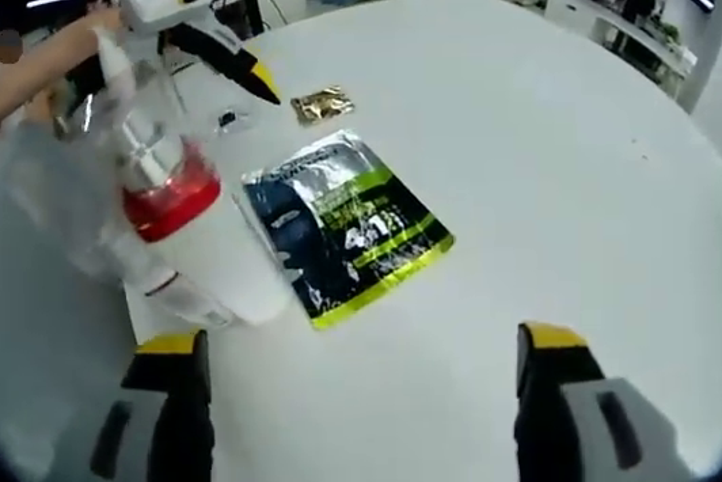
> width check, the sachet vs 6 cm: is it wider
Yep.
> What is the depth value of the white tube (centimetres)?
12.0
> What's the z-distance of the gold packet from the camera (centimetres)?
31.9
